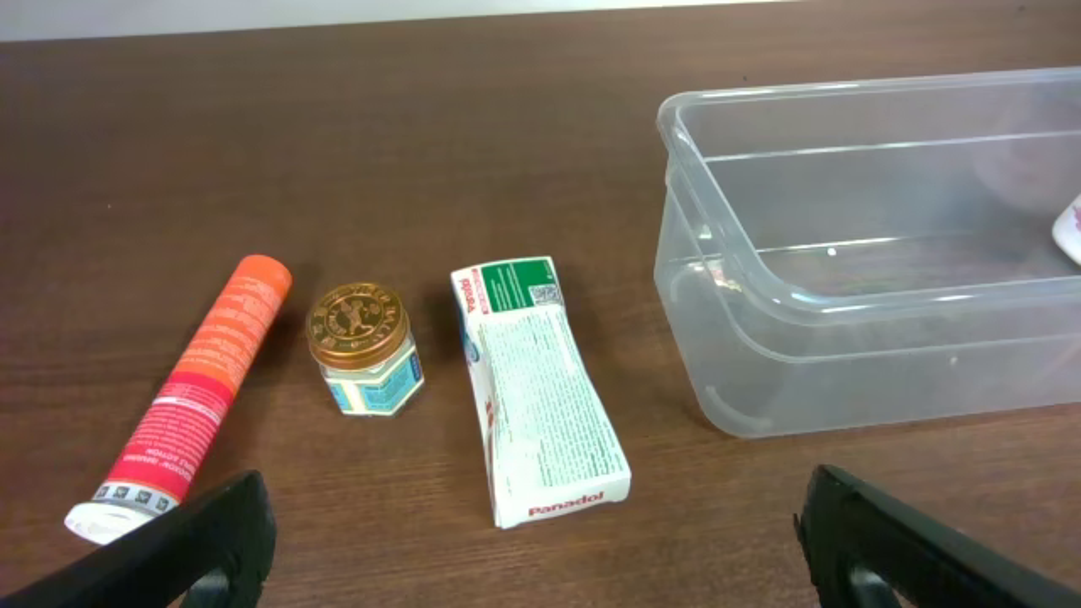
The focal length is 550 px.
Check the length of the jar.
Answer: 5.9 cm
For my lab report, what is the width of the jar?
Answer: 3.8 cm
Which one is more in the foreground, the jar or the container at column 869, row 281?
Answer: The jar
